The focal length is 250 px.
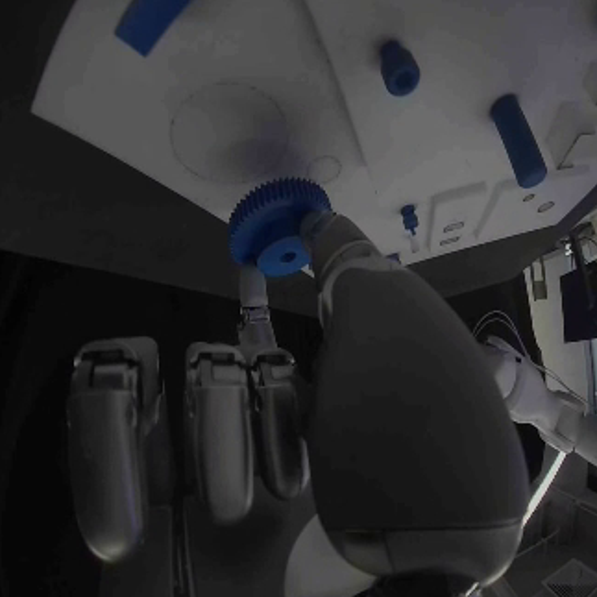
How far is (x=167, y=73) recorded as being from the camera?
0.078 meters

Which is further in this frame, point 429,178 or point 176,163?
point 429,178

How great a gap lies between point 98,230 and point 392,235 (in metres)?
0.280

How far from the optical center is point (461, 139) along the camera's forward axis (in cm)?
11.2

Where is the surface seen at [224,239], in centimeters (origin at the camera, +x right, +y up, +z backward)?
(-6.8, 4.4, -22.1)

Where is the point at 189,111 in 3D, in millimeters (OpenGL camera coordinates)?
(-51, 70, -98)

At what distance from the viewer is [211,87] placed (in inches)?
3.56

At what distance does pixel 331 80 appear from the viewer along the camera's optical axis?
0.097 m

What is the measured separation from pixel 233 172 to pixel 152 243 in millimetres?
109

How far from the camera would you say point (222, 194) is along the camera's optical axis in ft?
0.524

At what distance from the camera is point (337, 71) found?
80 millimetres

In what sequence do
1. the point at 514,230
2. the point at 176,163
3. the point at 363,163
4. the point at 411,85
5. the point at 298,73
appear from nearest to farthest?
the point at 411,85, the point at 298,73, the point at 176,163, the point at 363,163, the point at 514,230

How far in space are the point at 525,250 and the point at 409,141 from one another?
0.438 meters

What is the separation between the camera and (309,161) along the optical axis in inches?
5.74

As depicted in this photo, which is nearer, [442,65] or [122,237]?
[442,65]

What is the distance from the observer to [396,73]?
67 millimetres

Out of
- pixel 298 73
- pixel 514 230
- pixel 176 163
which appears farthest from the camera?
pixel 514 230

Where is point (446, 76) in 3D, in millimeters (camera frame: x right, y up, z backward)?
(61, 77, -79)

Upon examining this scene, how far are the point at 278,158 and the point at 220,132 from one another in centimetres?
3.7

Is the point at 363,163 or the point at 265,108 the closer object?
the point at 265,108

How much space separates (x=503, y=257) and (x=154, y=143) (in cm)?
54.8

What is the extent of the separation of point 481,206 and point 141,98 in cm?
26.4

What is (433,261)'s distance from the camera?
0.361 metres
